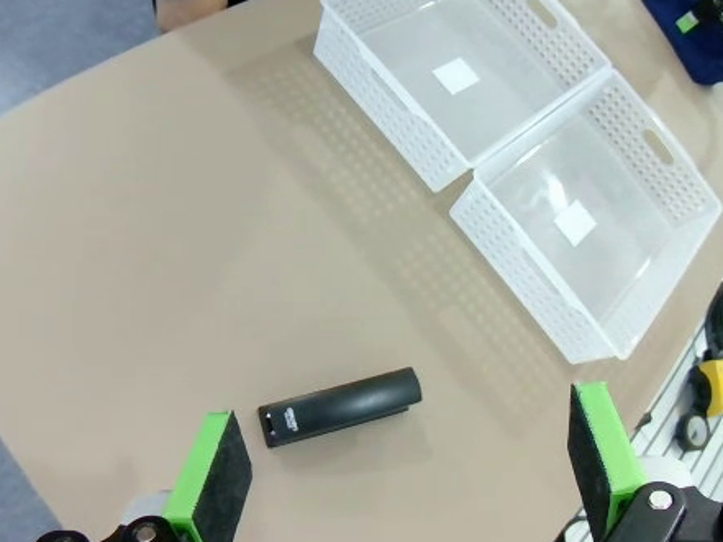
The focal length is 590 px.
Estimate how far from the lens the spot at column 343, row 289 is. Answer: 50.2 cm.
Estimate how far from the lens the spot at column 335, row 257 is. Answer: 50.9 cm.
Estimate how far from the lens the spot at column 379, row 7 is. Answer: 58.6 cm.
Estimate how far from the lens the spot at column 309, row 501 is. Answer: 43.0 cm.
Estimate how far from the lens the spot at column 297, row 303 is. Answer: 48.4 cm.
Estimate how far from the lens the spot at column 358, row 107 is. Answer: 57.4 cm.
